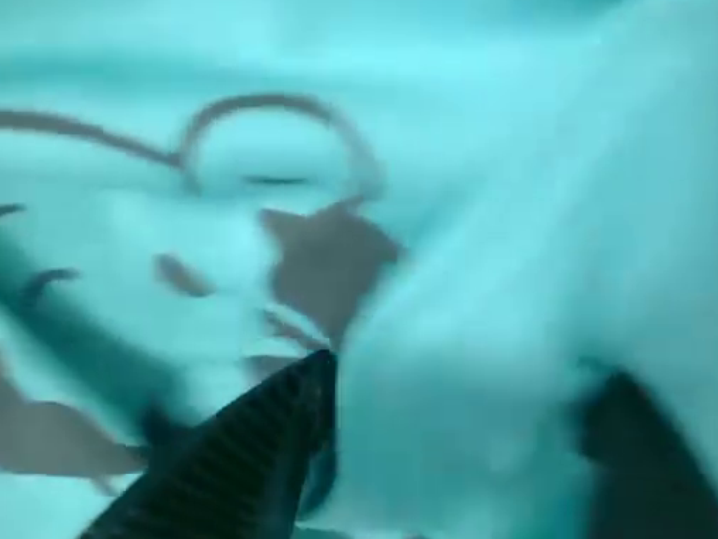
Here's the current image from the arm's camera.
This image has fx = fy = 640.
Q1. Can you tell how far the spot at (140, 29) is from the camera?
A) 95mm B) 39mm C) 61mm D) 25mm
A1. A)

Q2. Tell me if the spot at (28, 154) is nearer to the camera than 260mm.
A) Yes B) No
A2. A)

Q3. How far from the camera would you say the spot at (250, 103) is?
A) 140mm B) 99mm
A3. B)

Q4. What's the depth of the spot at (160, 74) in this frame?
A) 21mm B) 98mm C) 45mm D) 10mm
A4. B)

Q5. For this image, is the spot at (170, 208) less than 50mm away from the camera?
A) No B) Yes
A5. A)

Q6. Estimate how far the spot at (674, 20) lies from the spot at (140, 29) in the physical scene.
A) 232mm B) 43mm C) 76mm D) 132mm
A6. C)

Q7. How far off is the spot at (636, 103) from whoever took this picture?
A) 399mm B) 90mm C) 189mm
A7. B)

